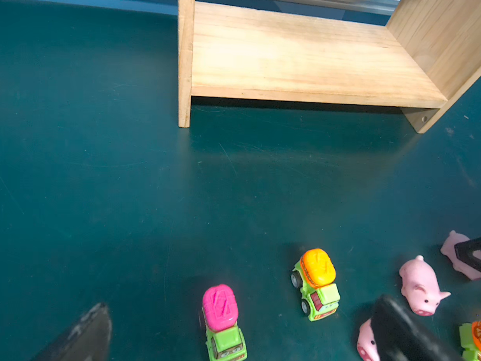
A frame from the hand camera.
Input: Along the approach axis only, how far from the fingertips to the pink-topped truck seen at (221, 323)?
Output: 2.5 in
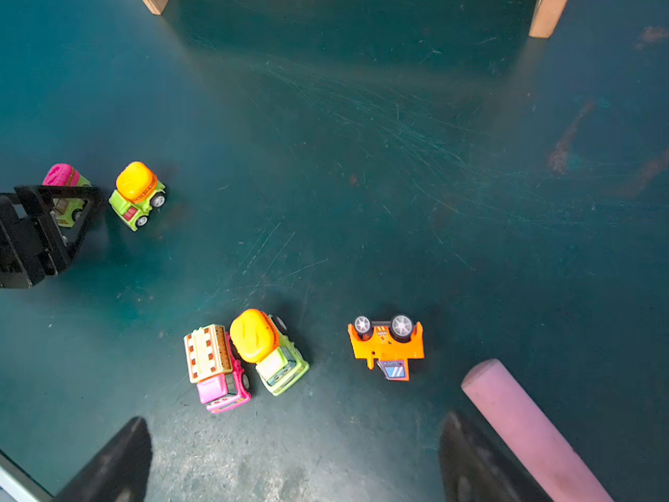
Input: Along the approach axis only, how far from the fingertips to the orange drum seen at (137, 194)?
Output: 8.5 in
